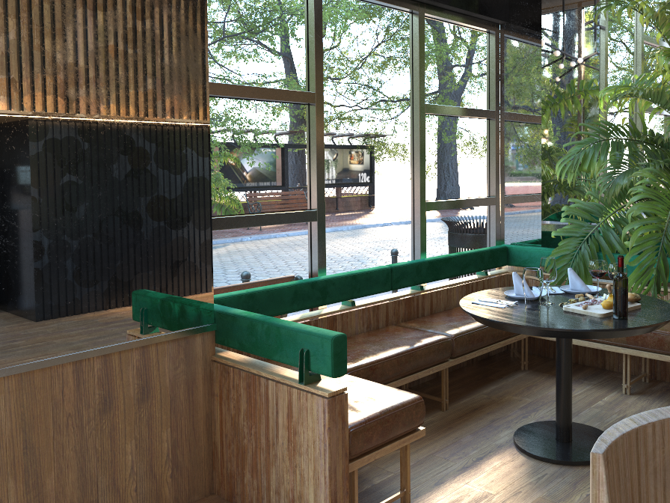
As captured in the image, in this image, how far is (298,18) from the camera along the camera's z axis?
3.85 meters

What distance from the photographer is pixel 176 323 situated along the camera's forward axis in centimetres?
299

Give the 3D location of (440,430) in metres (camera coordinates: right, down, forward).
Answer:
(0.59, 1.00, 3.78)

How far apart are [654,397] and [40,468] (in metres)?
3.46

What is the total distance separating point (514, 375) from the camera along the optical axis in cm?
468

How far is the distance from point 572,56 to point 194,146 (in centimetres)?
365

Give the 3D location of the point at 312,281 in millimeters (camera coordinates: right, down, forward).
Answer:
(-125, 165, 3826)

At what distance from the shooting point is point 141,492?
2953mm

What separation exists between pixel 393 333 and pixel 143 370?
1634mm

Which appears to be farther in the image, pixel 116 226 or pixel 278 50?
pixel 278 50

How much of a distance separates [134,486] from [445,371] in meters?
1.87

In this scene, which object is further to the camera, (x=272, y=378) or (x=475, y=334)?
(x=475, y=334)

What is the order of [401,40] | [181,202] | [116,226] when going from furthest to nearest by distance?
[401,40], [181,202], [116,226]

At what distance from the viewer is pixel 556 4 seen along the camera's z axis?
16.5 feet

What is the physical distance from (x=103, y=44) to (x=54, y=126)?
0.38 metres

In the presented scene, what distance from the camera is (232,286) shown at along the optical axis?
371 cm

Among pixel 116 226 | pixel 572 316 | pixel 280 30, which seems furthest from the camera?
pixel 280 30

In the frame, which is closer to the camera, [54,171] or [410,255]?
[54,171]

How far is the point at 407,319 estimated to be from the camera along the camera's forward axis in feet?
14.5

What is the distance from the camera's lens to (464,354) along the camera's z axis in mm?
4108

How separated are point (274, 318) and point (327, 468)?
0.65m

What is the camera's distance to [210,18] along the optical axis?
3.46 meters

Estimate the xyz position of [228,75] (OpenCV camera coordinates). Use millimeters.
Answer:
(-571, -940, 3561)
